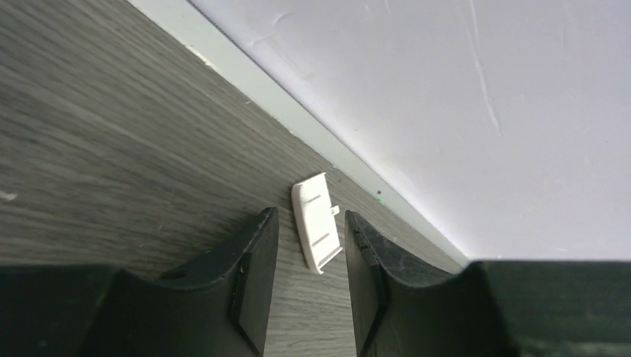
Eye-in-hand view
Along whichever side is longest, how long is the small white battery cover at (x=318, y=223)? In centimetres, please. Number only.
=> 4.8
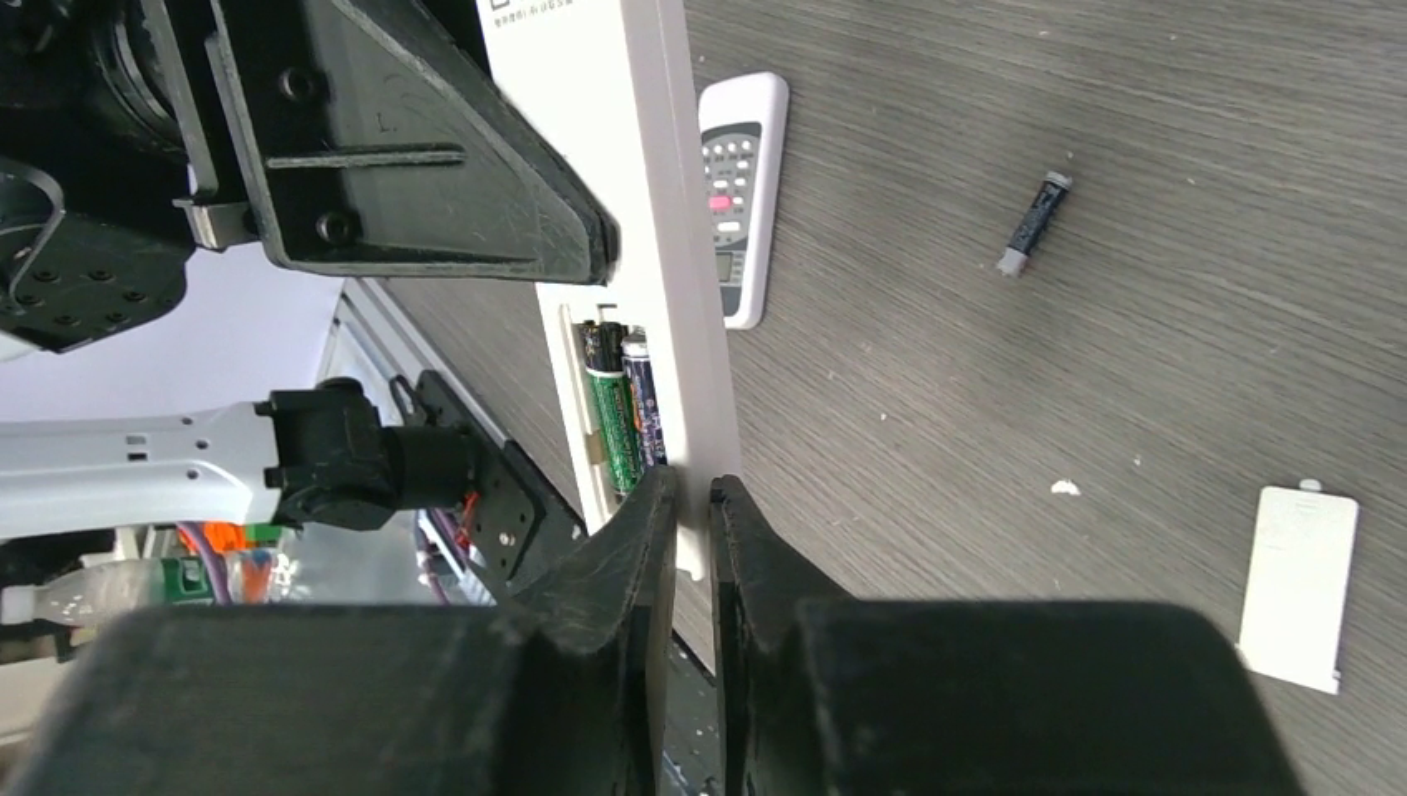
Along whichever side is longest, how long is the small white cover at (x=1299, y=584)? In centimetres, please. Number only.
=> 6.6
